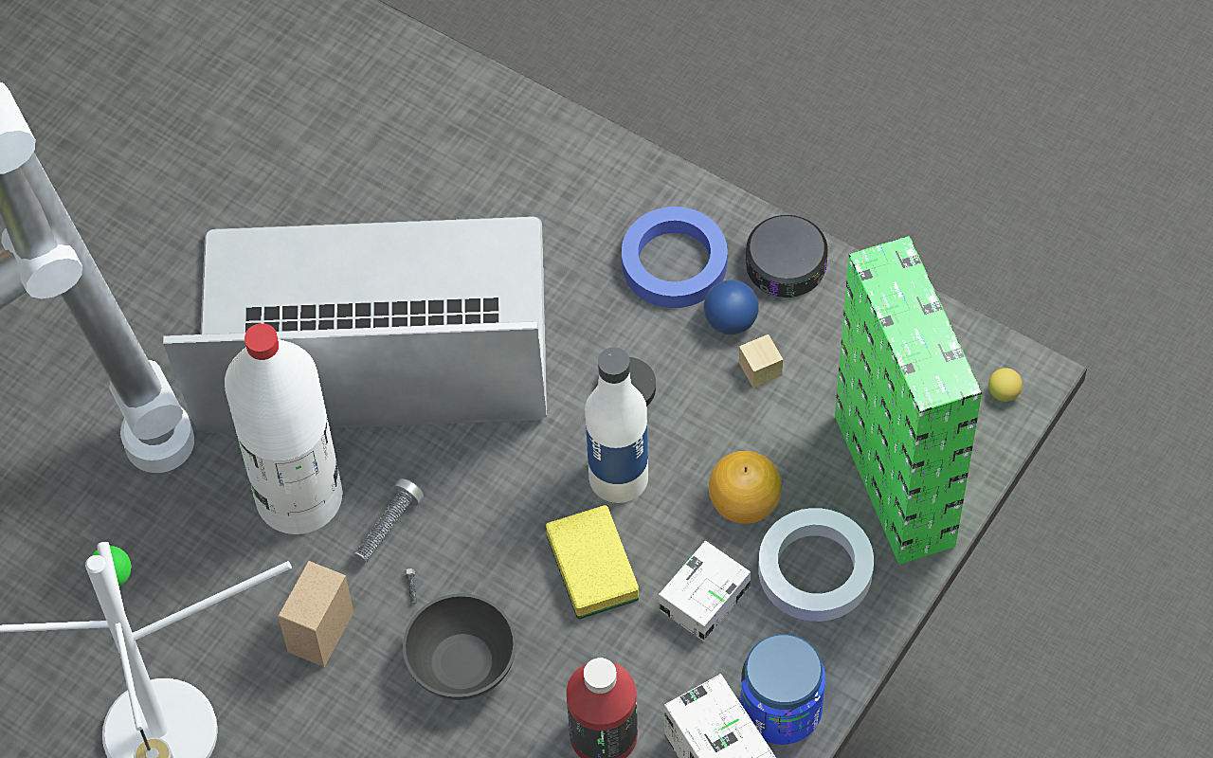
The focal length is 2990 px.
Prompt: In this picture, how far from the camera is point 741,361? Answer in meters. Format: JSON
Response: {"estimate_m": 3.06}

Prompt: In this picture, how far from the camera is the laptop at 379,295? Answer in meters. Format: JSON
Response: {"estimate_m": 3.11}

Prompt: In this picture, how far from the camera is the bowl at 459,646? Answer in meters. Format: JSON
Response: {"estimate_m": 2.92}

